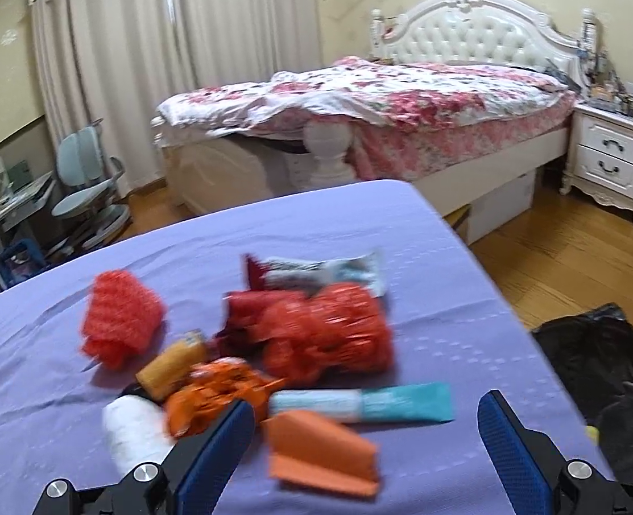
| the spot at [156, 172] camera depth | 2.65 meters. |
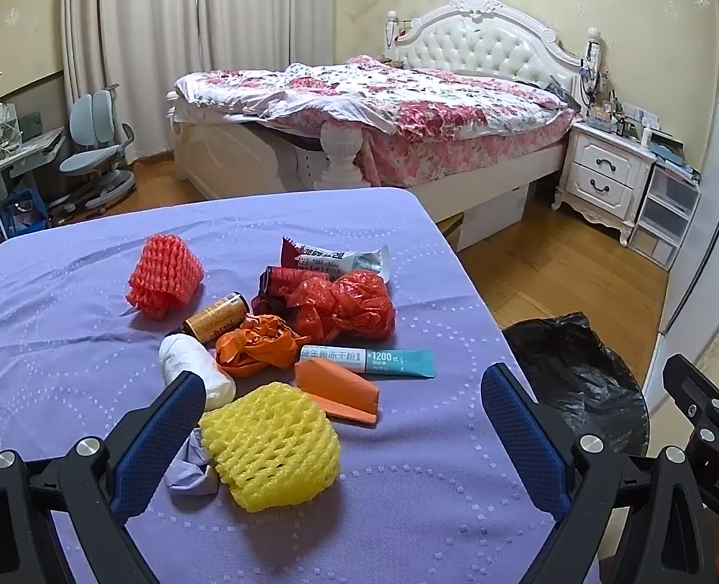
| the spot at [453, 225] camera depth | 1.19 meters. |
